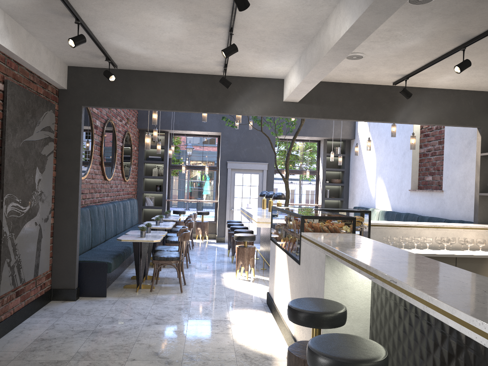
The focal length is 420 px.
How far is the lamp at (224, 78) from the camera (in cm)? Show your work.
Endpoints: (224, 70), (230, 85)
Real size ≈ 19.5 cm
Size in the image = √((230 - 224)² + (85 - 70)²) = 16 px
Depth = focal length × real size / size in the image = 420 × 19.5 / 16 = 511.9 cm
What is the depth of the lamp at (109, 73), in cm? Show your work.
Endpoints: (108, 61), (114, 80)
Real size ≈ 23.4 cm
Size in the image = √((114 - 108)² + (80 - 61)²) = 20 px
Depth = focal length × real size / size in the image = 420 × 23.4 / 20 = 491.4 cm
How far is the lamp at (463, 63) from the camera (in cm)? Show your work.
Endpoints: (465, 49), (454, 71)
Real size ≈ 23.5 cm
Size in the image = √((465 - 454)² + (71 - 49)²) = 25 px
Depth = focal length × real size / size in the image = 420 × 23.5 / 25 = 394.8 cm
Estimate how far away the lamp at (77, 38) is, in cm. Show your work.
Endpoints: (76, 22), (84, 43)
Real size ≈ 20.3 cm
Size in the image = √((84 - 76)² + (43 - 22)²) = 22 px
Depth = focal length × real size / size in the image = 420 × 20.3 / 22 = 387.5 cm
